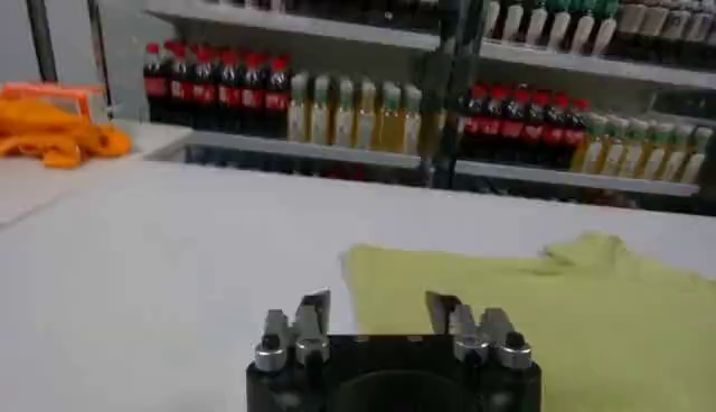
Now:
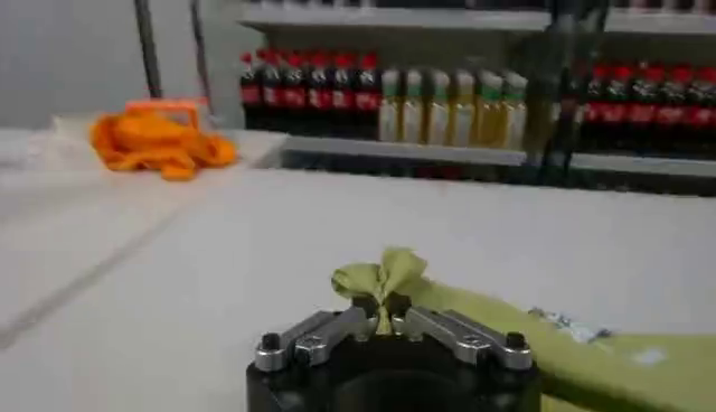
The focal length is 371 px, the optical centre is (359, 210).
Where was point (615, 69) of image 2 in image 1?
[493, 90]
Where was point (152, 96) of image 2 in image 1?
[44, 81]
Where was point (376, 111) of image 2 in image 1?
[285, 111]
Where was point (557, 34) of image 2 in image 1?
[444, 55]
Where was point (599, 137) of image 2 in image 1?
[478, 146]
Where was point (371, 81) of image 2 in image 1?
[281, 82]
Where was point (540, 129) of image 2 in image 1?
[430, 137]
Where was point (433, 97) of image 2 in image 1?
[339, 103]
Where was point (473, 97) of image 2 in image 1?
[375, 105]
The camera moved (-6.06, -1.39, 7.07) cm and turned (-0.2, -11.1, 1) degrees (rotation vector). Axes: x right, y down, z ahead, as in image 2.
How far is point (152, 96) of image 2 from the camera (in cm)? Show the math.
Same point in image 1: (44, 81)
Lens distortion: small
With the camera's turn undone = (44, 81) rotated by (0.2, 11.1, -1) degrees = (149, 100)
Shift in y = 100 - 96 = 4 px, too small to triangulate
Estimated depth ~ 173.2 cm
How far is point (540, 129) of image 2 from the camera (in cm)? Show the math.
Same point in image 1: (430, 137)
Lens distortion: small
With the camera's turn undone = (430, 137) rotated by (0.2, 11.1, -1) degrees = (507, 129)
Shift in x = 507 - 540 = -33 px
Pixels from centre = 507 - 359 = 148 px
Depth = (focal length * move right - pixels from centre * move ahead) / shift = (371 * (-6.06) - 148 * 7.07) / (-33) = (-2248.26 - 1046.36) / (-33) = -3294.62 / (-33) = 99.8 cm
